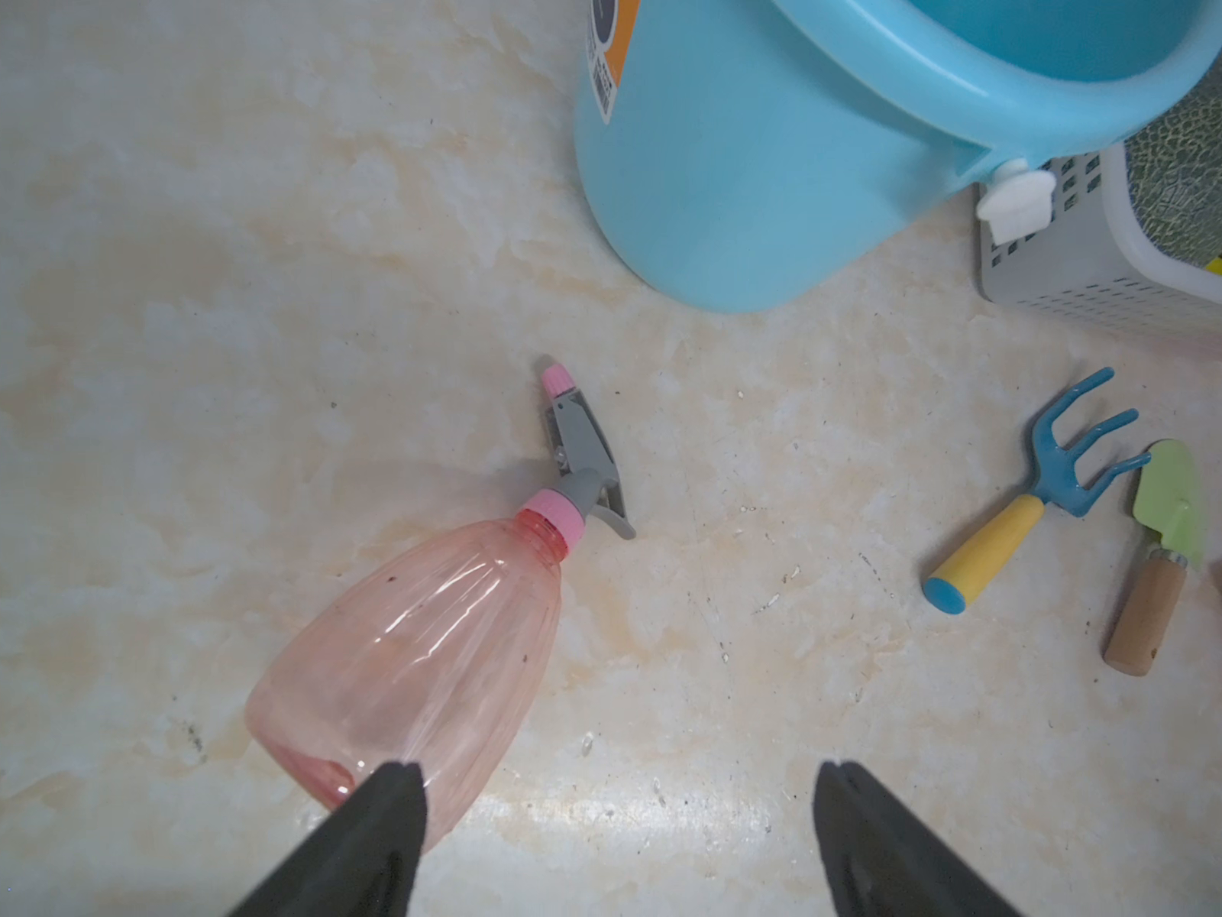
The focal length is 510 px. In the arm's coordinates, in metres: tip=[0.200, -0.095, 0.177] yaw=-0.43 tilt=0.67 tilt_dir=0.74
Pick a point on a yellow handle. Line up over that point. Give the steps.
Yellow handle: pixel (961, 578)
Where the gripper would land: (503, 634)
Offset right in the picture ≈ 0.265 m
Offset up in the picture ≈ 0.022 m
Picture right, in the arm's axes = (cos(yaw), sin(yaw)) = (cos(-0.43), sin(-0.43)) = (0.909, -0.417)
Picture up, in the arm's axes = (-sin(yaw), cos(yaw)) = (0.417, 0.909)
Move = offset right × picture right + offset up × picture up = 0.265 × (0.909, -0.417) + 0.022 × (0.417, 0.909) = (0.250, -0.091) m
New position = tip + move = (0.200, -0.095) + (0.250, -0.091) = (0.450, -0.186) m
Length of the move = √(0.250² + (-0.091)²) = 0.266 m
Lined up already (within 0.02 m)? 0.266 ≥ 0.02, so no
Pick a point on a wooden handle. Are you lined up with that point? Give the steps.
Wooden handle: pixel (1149, 606)
Where the gripper would land: (503, 634)
Offset right in the picture ≈ 0.427 m
Offset up in the picture ≈ 0.001 m
Picture right, in the arm's axes = (cos(yaw), sin(yaw)) = (cos(-0.43), sin(-0.43)) = (0.909, -0.417)
Picture up, in the arm's axes = (-sin(yaw), cos(yaw)) = (0.417, 0.909)
Move = offset right × picture right + offset up × picture up = 0.427 × (0.909, -0.417) + 0.001 × (0.417, 0.909) = (0.389, -0.177) m
New position = tip + move = (0.200, -0.095) + (0.389, -0.177) = (0.589, -0.272) m
Length of the move = √(0.389² + (-0.177)²) = 0.427 m
Lined up (within 0.02 m)? 0.427 ≥ 0.02, so no
